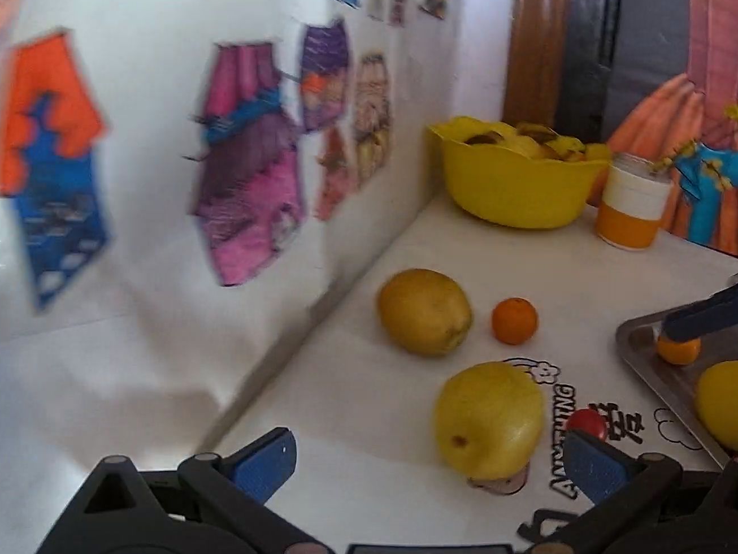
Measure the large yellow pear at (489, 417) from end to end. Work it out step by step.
True size ~ 5.4 cm
Endpoints: (489, 362), (489, 480)
Size in pixels = 480 - 362 = 118 px
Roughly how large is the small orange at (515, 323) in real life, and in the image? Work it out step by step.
True size ~ 3.2 cm
Endpoints: (515, 298), (515, 345)
Size in pixels = 345 - 298 = 47 px
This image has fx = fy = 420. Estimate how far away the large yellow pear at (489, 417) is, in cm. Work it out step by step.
Distance = focal length * true size / size in pixels = 420 * 5.4 / 118 = 19.2 cm
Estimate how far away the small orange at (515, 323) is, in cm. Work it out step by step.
Distance = focal length * true size / size in pixels = 420 * 3.2 / 47 = 28.6 cm
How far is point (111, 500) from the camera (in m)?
0.068
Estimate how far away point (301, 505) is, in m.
0.170
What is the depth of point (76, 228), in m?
0.092
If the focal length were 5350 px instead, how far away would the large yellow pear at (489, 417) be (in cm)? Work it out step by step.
Distance = focal length * true size / size in pixels = 5350 * 5.4 / 118 = 244.8 cm
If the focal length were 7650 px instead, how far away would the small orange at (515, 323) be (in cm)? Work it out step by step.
Distance = focal length * true size / size in pixels = 7650 * 3.2 / 47 = 520.9 cm
